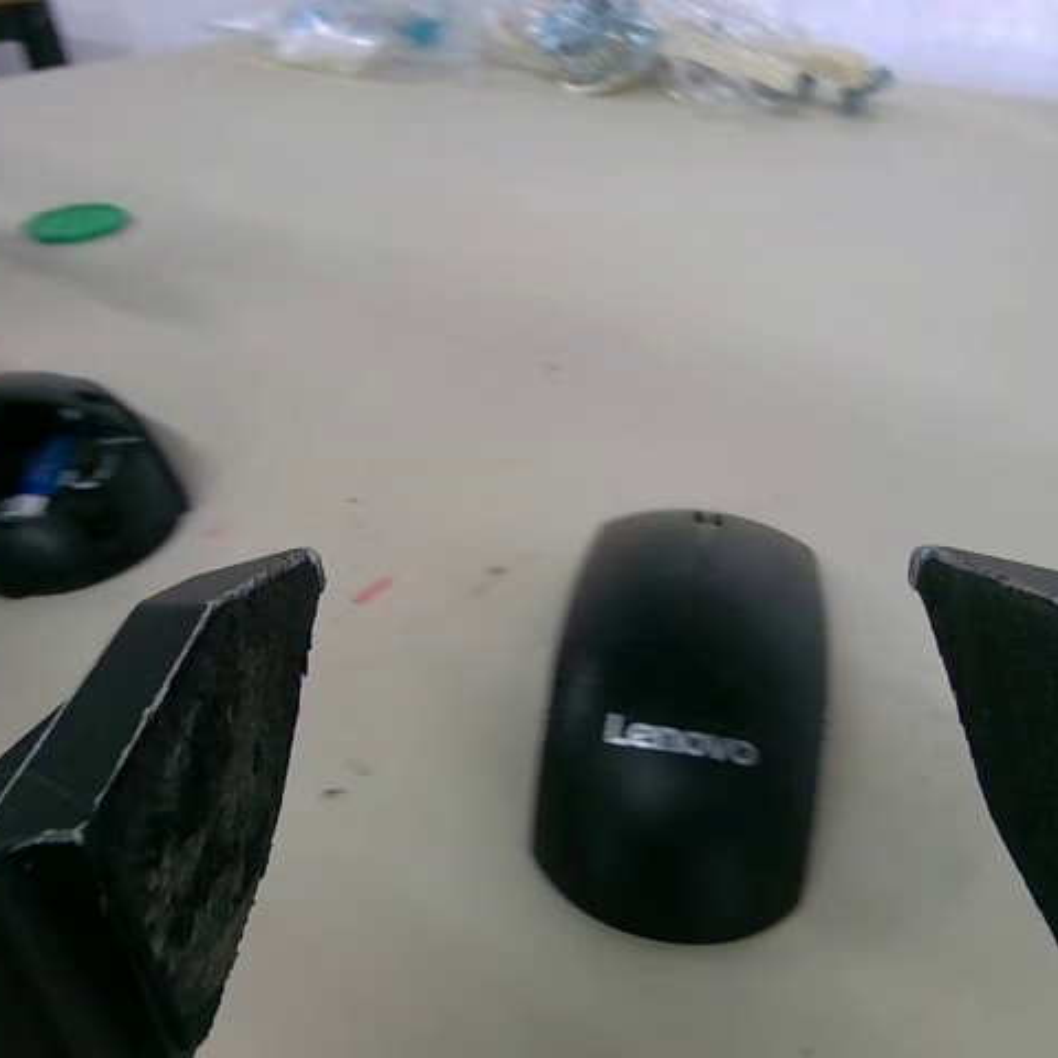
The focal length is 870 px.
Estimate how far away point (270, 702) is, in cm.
8.6
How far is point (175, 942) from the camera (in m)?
0.07
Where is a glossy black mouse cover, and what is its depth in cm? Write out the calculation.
Pixel: (682, 743)
Edge pixels: (552, 710), (818, 743)
Apparent span = sqrt((818 - 552)^2 + (743 - 710)^2) = 268 px
Physical span ≈ 5.2 cm
Distance = focal length * physical span / apparent span = 870 * 5.2 / 268 = 16.9 cm
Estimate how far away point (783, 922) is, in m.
0.15
